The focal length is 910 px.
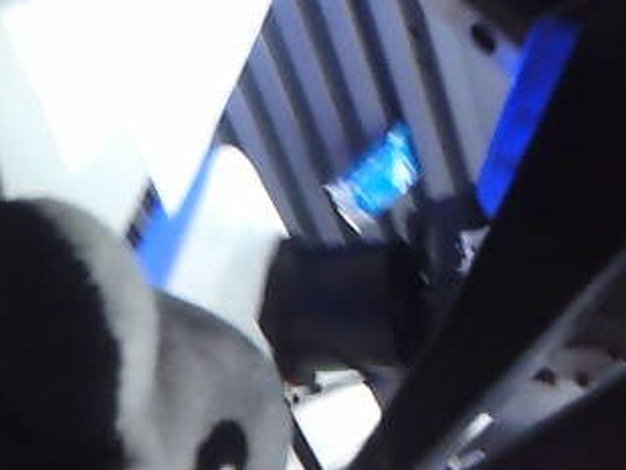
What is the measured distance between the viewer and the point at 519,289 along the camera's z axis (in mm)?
125

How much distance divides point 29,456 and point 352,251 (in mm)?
330

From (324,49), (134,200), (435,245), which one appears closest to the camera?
(134,200)

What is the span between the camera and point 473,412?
0.403 feet

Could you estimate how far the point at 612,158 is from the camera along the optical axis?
12.5 centimetres

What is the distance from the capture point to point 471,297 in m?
0.126

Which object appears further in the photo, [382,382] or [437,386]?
[382,382]

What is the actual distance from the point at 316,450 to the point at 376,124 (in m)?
0.642

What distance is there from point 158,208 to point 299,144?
70.9 cm

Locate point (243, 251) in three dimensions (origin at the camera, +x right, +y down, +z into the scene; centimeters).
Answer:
(-3.1, 0.7, 41.2)

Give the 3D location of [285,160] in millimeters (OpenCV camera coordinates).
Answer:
(-31, -87, 1071)

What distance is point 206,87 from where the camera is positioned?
392 millimetres

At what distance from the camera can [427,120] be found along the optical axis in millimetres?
1001

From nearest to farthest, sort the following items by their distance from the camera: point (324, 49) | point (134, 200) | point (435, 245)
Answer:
point (134, 200) → point (435, 245) → point (324, 49)

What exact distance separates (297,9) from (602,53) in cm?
82.6

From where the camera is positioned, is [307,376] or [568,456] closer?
[568,456]

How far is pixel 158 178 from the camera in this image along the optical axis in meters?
0.349

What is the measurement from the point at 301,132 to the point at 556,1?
34.94 inches

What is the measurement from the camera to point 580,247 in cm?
12.4

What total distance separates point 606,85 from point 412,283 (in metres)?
0.266

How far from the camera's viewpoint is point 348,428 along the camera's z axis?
0.429 metres

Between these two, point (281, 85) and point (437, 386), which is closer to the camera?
point (437, 386)

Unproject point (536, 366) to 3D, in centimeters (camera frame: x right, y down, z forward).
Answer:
(2.9, 1.7, 12.6)
